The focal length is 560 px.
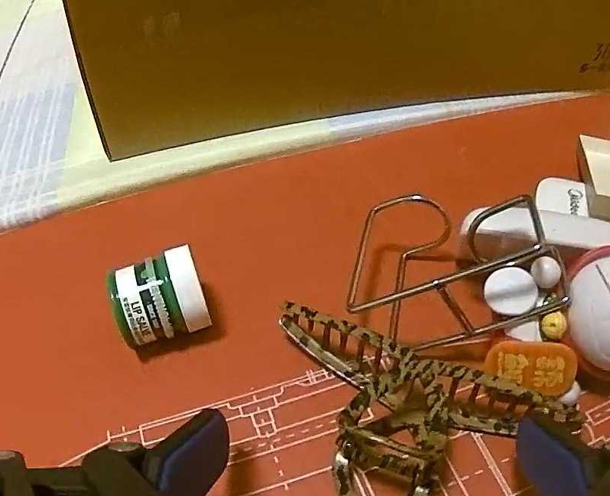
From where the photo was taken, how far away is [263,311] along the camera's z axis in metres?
0.217

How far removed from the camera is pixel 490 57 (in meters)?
0.295

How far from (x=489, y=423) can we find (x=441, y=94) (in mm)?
201

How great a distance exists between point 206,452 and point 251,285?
105mm

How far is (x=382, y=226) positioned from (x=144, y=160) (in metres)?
0.132

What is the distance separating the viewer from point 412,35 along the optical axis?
276 millimetres

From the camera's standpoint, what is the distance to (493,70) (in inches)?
11.87

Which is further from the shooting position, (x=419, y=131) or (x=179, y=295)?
(x=419, y=131)

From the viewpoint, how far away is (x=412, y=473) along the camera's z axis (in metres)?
0.158

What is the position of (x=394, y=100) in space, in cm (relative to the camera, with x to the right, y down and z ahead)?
(4.8, -8.2, 30.5)

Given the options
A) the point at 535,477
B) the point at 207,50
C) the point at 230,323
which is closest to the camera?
the point at 535,477

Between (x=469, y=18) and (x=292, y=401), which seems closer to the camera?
(x=292, y=401)

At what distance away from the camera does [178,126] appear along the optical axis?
287mm

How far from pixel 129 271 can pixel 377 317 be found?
9.3 centimetres

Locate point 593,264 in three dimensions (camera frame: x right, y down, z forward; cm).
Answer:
(9.4, 0.4, 16.8)

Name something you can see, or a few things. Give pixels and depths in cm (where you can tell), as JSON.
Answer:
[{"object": "green lip-salve jar", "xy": [160, 304], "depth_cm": 19.1}, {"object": "open cardboard box", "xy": [360, 20], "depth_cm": 26.5}, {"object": "wire clip", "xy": [428, 270]}, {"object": "white remote", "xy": [565, 236], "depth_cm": 18.6}]

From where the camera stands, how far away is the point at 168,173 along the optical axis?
280 mm

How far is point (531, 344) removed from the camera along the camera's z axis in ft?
0.554
